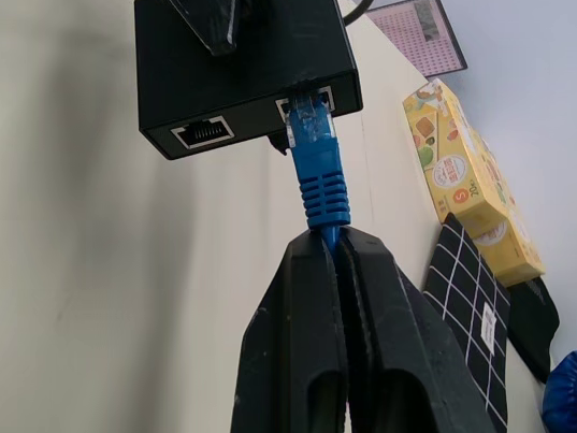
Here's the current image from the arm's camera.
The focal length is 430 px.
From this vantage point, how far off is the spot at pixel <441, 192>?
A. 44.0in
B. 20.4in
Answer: B. 20.4in
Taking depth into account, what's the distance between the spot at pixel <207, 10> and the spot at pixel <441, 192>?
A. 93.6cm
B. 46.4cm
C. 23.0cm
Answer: B. 46.4cm
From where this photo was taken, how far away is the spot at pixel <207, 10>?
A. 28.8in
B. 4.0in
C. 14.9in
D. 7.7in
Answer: B. 4.0in
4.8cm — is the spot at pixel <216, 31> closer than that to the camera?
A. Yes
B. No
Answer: B. No
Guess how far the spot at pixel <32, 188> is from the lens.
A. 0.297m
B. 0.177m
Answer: B. 0.177m
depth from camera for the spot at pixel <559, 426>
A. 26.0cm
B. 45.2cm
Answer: B. 45.2cm
